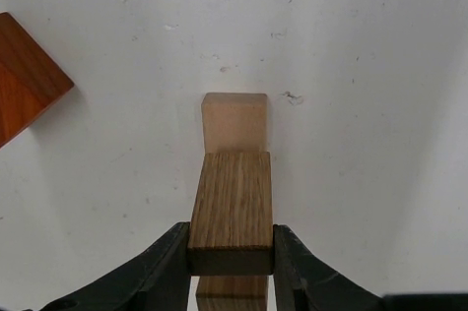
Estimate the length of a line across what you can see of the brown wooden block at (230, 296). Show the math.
True size ≈ 2.8 cm
Edge pixels: (196, 296), (266, 296)
Apparent size = 266 - 196 = 70 px
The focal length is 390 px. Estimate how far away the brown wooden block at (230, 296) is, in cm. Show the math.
Distance = focal length · true size / apparent size = 390 · 2.8 / 70 = 15.6 cm
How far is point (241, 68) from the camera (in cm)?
17.9
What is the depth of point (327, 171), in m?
0.206
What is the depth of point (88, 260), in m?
0.262
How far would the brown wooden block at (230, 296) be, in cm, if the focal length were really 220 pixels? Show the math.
Distance = focal length · true size / apparent size = 220 · 2.8 / 70 = 8.8 cm
